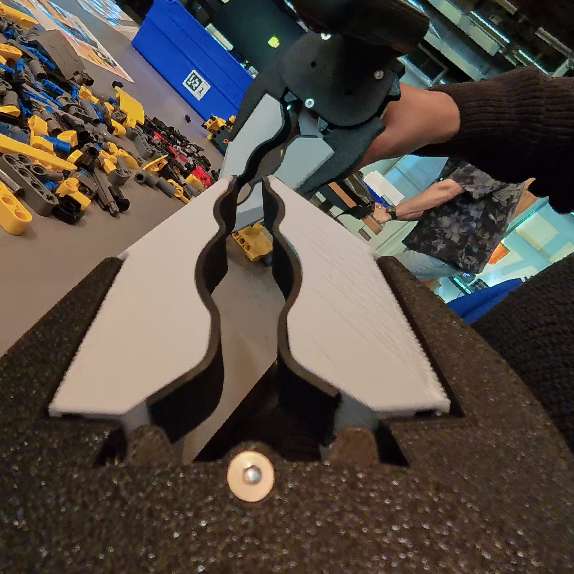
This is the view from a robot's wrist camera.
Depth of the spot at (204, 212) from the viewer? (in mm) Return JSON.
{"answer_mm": 108}
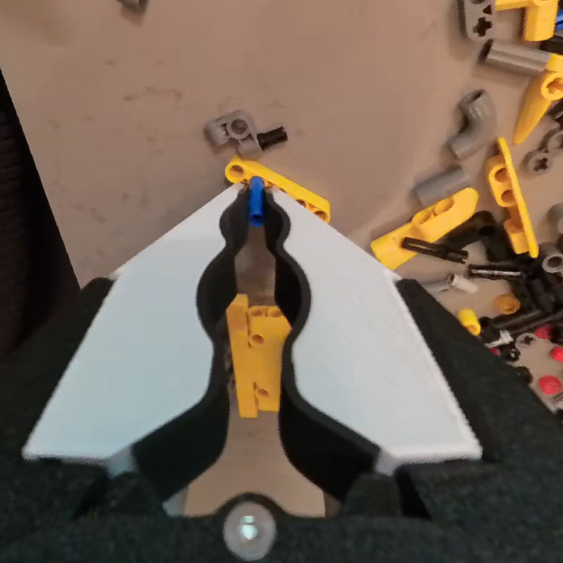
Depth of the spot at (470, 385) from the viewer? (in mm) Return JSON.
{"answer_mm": 77}
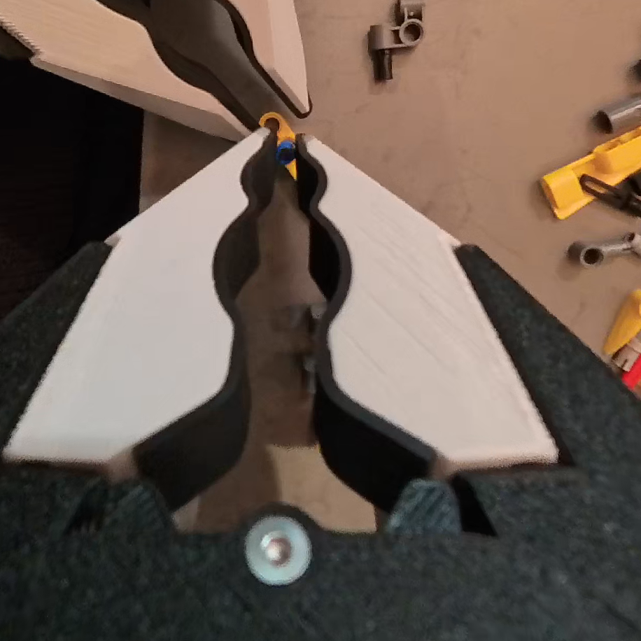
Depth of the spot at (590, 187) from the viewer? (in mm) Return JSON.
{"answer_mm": 168}
